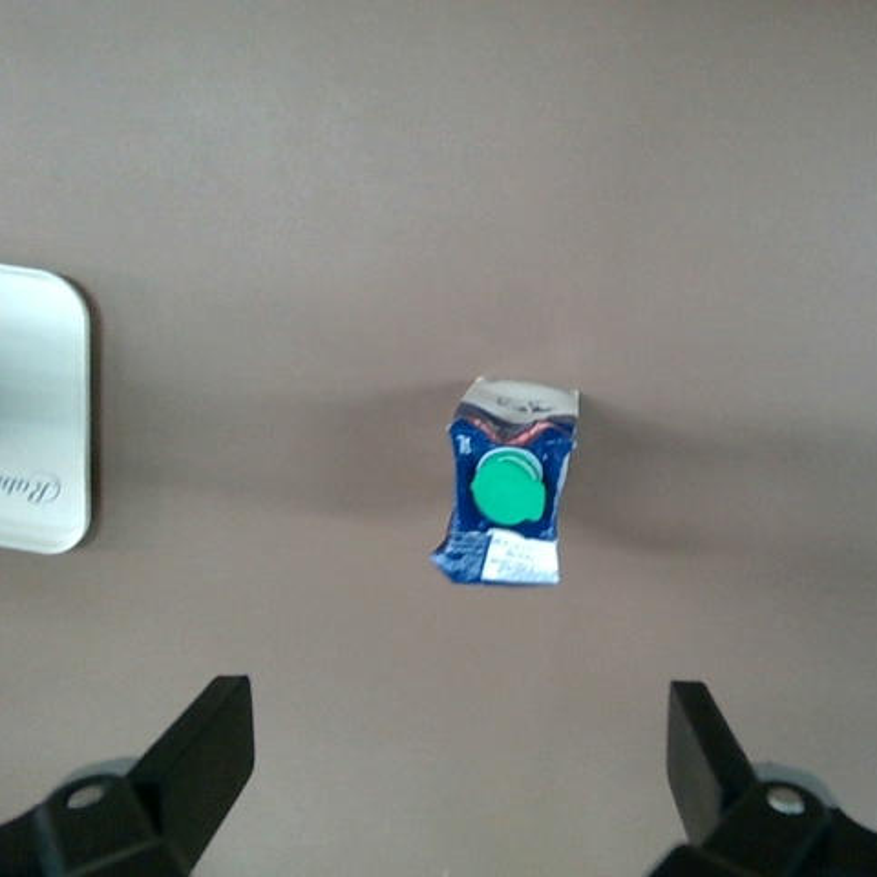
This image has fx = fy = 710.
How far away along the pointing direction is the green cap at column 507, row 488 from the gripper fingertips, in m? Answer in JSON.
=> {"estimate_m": 0.182}
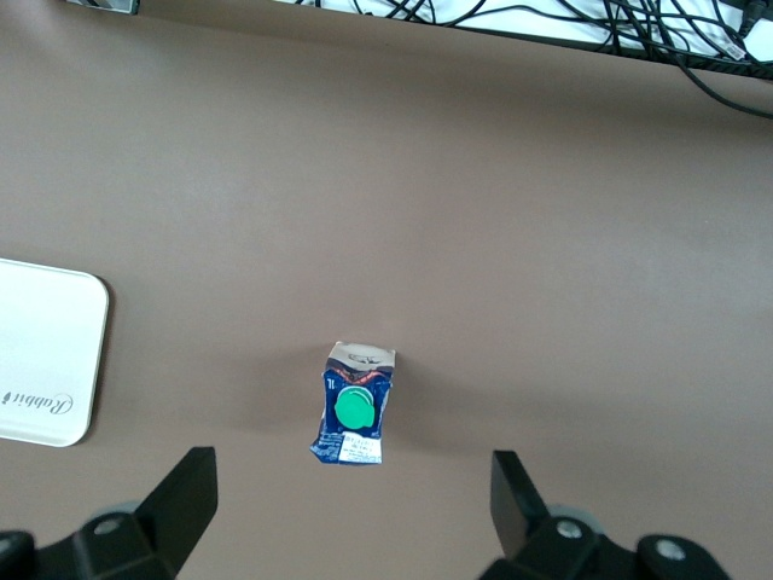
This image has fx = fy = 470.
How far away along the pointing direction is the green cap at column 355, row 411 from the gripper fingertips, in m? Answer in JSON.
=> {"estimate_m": 0.231}
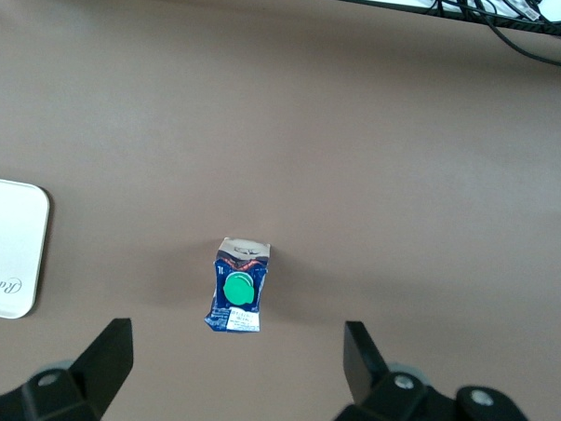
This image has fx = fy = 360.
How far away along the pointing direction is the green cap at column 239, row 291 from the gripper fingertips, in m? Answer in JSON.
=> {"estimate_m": 0.231}
